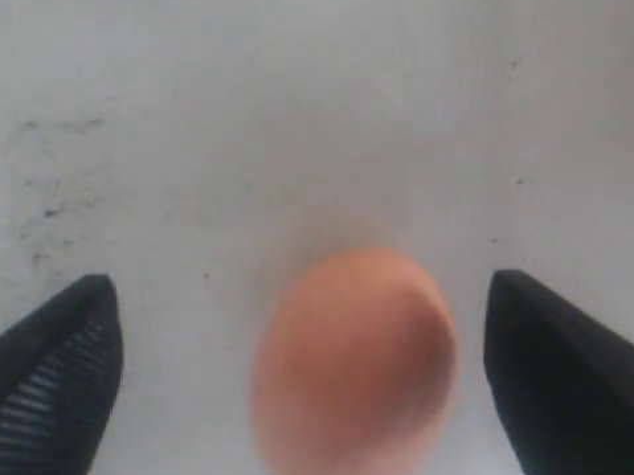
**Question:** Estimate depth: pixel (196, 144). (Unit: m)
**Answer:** It's 0.142 m away.

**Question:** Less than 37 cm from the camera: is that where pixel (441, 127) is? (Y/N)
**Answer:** Y

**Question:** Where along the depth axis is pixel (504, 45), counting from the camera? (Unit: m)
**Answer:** Looks like 0.148 m.

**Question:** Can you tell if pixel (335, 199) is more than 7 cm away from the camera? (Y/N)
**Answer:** Y

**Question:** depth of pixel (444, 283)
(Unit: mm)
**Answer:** Roughly 160 mm.

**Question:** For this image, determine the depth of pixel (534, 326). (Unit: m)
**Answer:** Around 0.104 m.

